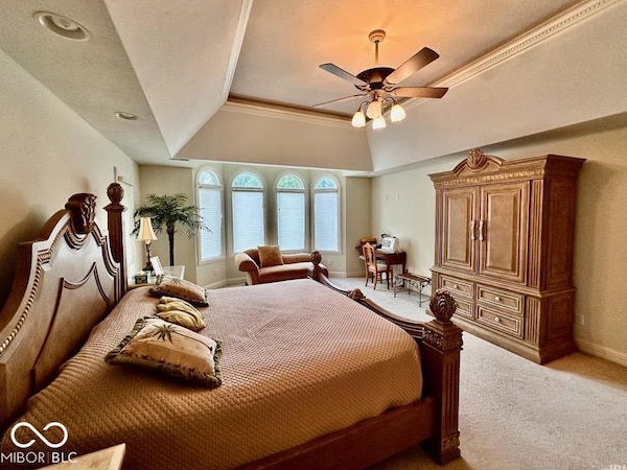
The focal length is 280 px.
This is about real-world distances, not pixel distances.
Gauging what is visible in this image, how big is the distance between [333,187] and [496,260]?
13.2 ft

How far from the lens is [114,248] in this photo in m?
2.63

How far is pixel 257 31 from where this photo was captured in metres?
2.43

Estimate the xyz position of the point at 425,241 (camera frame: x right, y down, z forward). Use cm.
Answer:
(207, 12, 514)

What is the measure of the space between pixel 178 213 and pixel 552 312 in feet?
16.1

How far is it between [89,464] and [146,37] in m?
1.80

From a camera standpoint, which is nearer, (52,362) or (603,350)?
(52,362)

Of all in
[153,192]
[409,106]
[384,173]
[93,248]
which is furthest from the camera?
[384,173]

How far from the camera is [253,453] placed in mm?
1251

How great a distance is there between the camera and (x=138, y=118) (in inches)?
93.6

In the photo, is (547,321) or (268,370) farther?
(547,321)

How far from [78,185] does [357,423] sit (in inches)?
106

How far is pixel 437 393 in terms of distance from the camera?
168cm

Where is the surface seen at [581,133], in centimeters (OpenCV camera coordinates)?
(278, -106, 285)

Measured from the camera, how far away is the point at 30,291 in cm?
119

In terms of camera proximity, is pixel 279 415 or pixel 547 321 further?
pixel 547 321

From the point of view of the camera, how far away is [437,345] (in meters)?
1.66

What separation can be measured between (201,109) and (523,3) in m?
3.12

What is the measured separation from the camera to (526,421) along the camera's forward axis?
6.66 feet

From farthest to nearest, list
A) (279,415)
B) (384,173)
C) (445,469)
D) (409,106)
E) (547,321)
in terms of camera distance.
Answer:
(384,173), (409,106), (547,321), (445,469), (279,415)

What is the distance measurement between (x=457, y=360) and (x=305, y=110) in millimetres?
3902

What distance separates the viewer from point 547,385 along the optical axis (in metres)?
2.43

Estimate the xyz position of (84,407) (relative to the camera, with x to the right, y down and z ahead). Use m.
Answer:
(-0.87, 0.66, 1.09)
